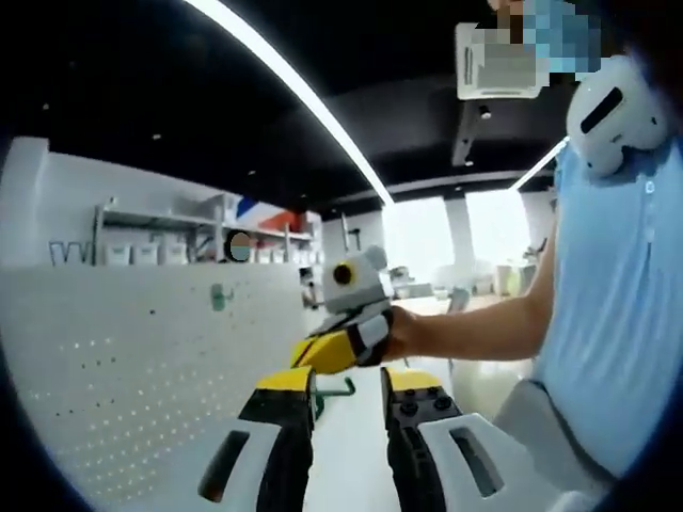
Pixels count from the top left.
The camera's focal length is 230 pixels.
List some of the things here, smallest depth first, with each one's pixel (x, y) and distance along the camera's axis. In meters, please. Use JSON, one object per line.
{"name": "green hook", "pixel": [219, 299], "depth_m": 0.339}
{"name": "white storage bin", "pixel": [175, 253], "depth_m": 1.793}
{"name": "white storage bin", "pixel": [264, 255], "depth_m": 3.300}
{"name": "white storage bin", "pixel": [278, 255], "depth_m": 3.664}
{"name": "white storage bin", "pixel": [304, 259], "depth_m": 4.538}

